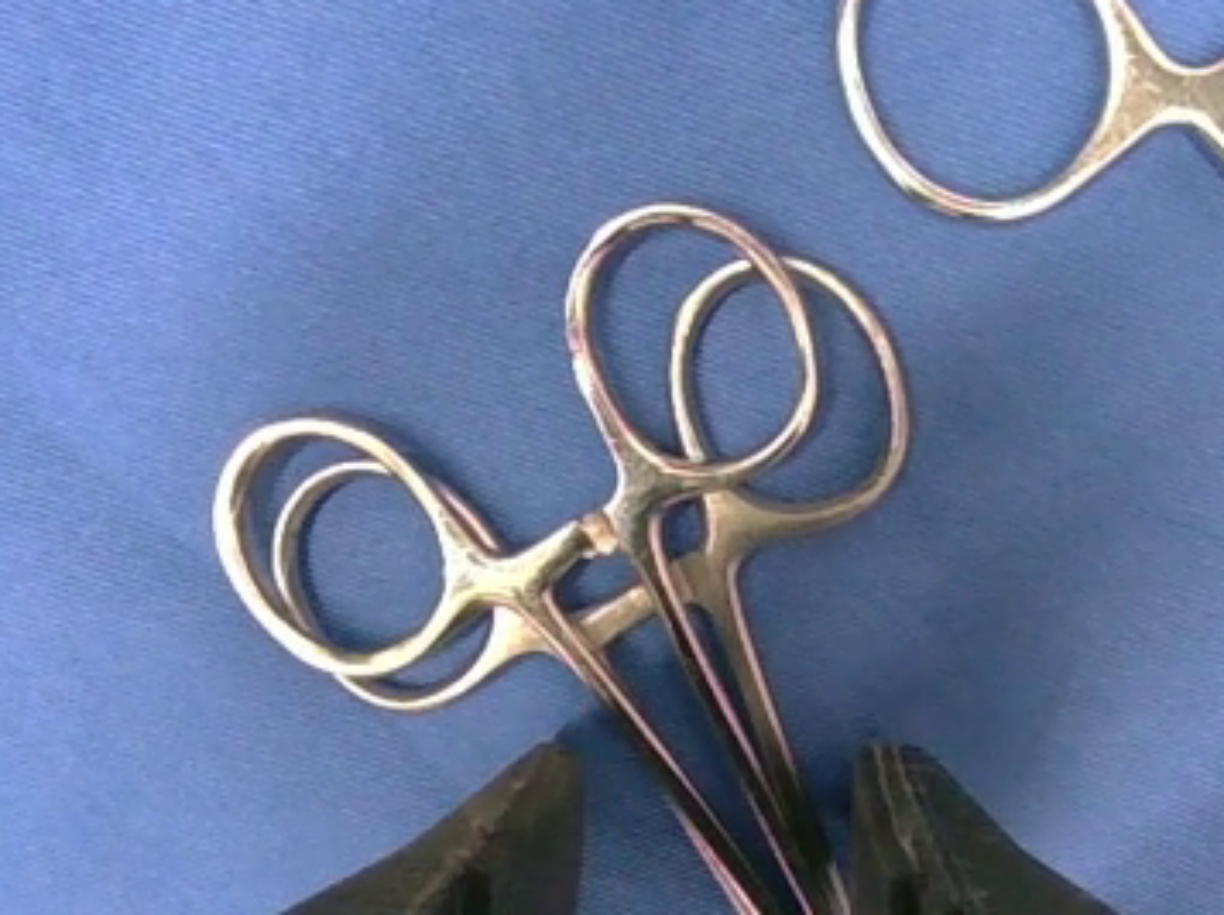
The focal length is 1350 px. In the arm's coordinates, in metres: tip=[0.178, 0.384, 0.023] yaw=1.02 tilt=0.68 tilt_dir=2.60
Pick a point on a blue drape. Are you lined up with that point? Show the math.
Blue drape: pixel (97, 190)
Where the gripper would land, going straight down: (711, 764)
Gap right in the picture ≈ -0.061 m
Gap up in the picture ≈ 0.061 m
Picture right, in the arm's axes = (cos(yaw), sin(yaw)) = (cos(1.02), sin(1.02)) = (0.523, 0.852)
Picture up, in the arm's axes = (-sin(yaw), cos(yaw)) = (-0.852, 0.523)
Move = gap right × picture right + gap up × picture up = -0.061 × (0.523, 0.852) + 0.061 × (-0.852, 0.523) = (-0.084, -0.020) m
Goal = tip + move = (0.178, 0.384) + (-0.084, -0.020) = (0.094, 0.364) m
Distance to move = √((-0.084)² + (-0.020)²) = 0.086 m
Lined up (within 0.02 m)? 0.086 ≥ 0.02, so no
